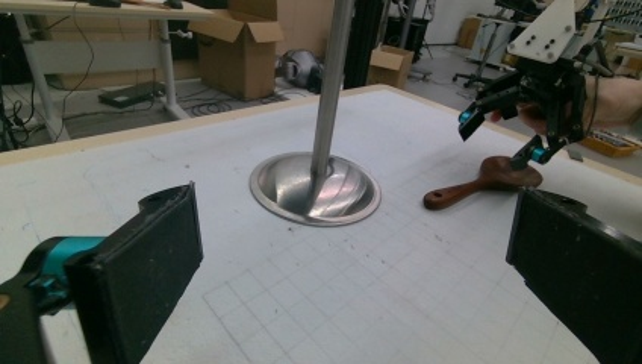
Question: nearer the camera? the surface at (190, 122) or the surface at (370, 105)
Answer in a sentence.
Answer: The surface at (190, 122) is nearer the lens.

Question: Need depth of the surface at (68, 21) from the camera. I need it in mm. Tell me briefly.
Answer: Maybe 1619 mm.

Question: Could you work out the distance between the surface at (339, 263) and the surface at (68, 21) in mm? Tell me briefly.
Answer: ~2037 mm

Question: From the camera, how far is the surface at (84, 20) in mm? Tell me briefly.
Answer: Around 1661 mm.

